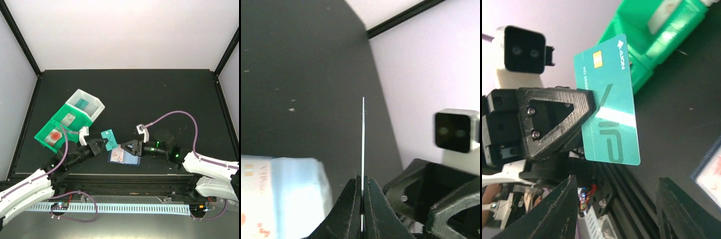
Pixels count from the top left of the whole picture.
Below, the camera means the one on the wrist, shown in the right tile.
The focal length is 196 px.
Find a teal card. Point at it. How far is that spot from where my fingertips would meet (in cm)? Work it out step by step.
Where the fingertips would meet: pixel (617, 187), depth ≈ 9.6 cm
Teal card: pixel (606, 102), depth ≈ 13.3 cm
Forward = object depth − fingertip depth = 13.3 − 9.6 = 3.7 cm
Right of the fingertips ≈ -0.6 cm
Down from the fingertips ≈ -4.5 cm
Distance = √(forward² + right² + down²) = √(3.7² + (-0.6)² + (-4.5)²) = 5.9 cm
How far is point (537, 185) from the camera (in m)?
0.36
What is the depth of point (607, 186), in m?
0.37
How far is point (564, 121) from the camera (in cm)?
15.1
